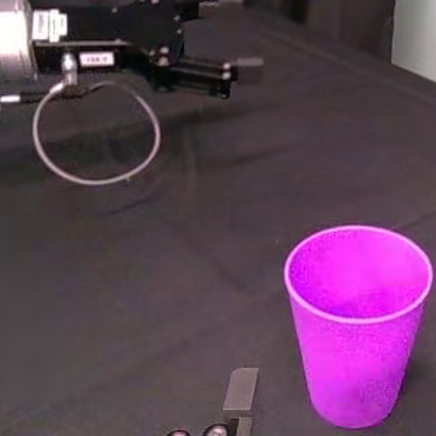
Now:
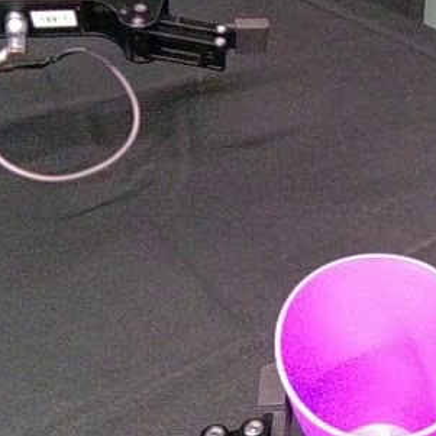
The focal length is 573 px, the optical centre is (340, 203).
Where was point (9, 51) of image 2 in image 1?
[65, 83]
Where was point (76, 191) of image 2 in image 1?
[104, 198]
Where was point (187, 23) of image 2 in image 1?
[200, 62]
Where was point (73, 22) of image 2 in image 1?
[111, 61]
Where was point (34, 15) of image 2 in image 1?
[82, 56]
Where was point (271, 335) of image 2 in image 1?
[270, 297]
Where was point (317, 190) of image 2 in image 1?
[302, 194]
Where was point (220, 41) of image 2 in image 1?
[227, 75]
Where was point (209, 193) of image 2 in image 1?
[214, 197]
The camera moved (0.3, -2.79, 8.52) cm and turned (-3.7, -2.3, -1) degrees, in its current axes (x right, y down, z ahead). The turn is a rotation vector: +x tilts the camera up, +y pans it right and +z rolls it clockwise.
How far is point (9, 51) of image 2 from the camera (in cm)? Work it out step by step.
Same point in image 1: (65, 83)
Lens distortion: small
With the camera's turn undone = (65, 83) rotated by (3.7, 2.3, 1) degrees = (91, 42)
Parallax in x = 91 - 9 = 82 px
Pixels from centre = 91 - 340 = -249 px
Depth = (focal length · move right - pixels from centre · move ahead) / parallax = (573 · 0.3 - (-249) · 8.52) / 82 = (171.9 - (-2121.48)) / 82 = 2293.38 / 82 = 28.0 cm
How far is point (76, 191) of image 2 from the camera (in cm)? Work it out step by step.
Same point in image 1: (104, 198)
Lens distortion: small
With the camera's turn undone = (104, 198) rotated by (3.7, 2.3, 1) degrees = (130, 157)
Parallax in x = 130 - 76 = 54 px
Pixels from centre = 130 - 340 = -210 px
Depth = (focal length · move right - pixels from centre · move ahead) / parallax = (573 · 0.3 - (-210) · 8.52) / 54 = (171.9 - (-1789.2)) / 54 = 1961.1 / 54 = 36.3 cm
